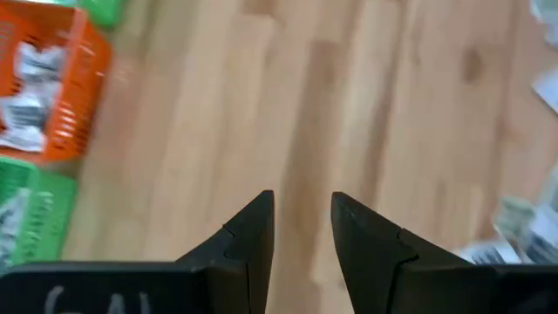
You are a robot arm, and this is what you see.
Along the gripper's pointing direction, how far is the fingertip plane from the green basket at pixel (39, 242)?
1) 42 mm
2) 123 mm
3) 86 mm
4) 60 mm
2
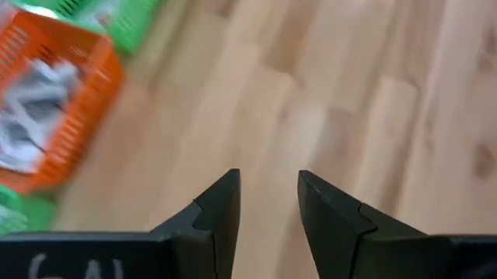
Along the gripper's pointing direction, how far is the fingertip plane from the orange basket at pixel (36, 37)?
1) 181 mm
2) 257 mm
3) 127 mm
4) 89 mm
1
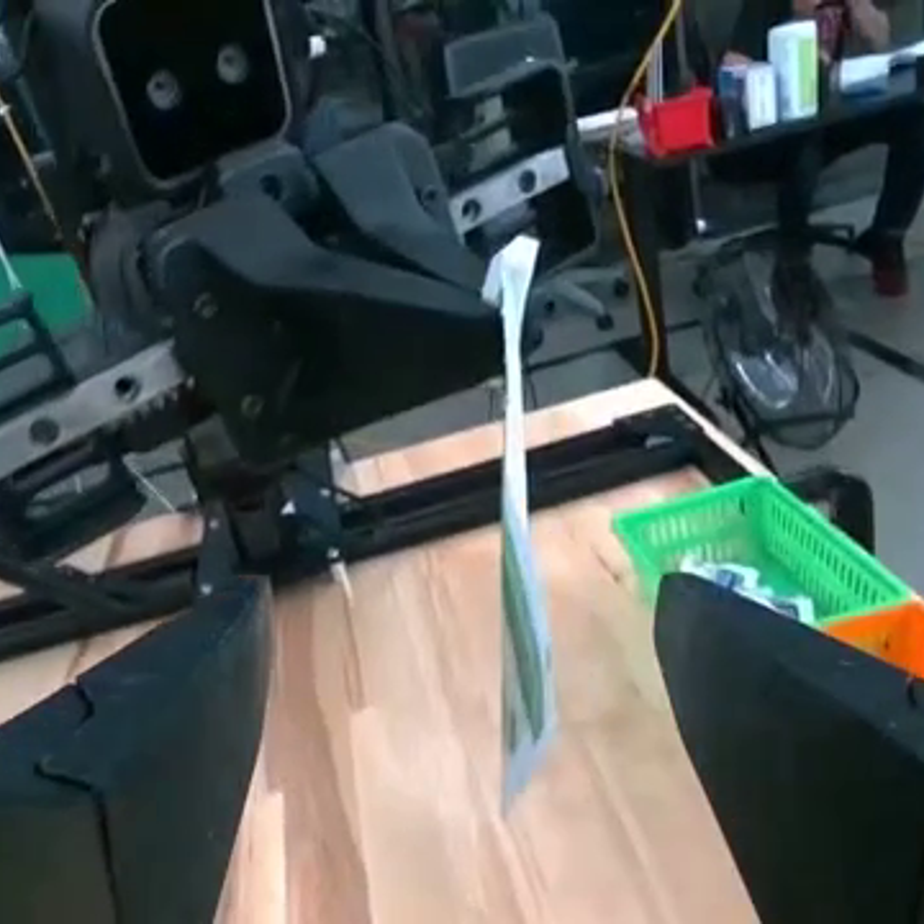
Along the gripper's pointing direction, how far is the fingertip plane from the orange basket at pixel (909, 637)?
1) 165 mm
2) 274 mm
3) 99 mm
2
